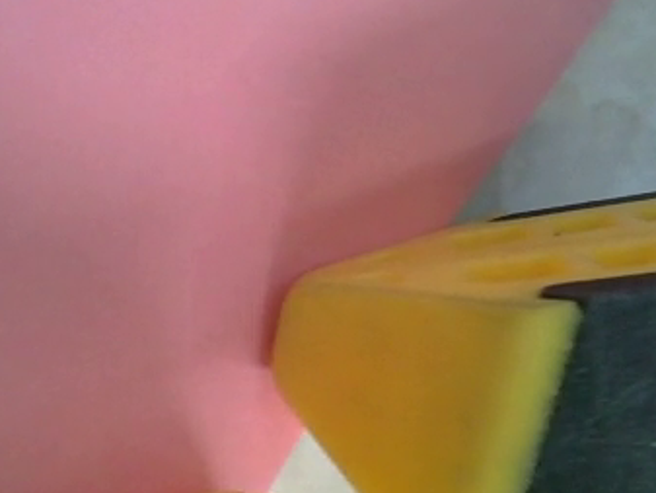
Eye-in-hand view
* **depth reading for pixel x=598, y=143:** 0.152 m
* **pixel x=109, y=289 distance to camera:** 0.086 m
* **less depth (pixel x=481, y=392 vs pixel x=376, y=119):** pixel x=481, y=392
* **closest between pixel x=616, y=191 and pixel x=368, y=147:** pixel x=368, y=147
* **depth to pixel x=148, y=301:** 0.090 m
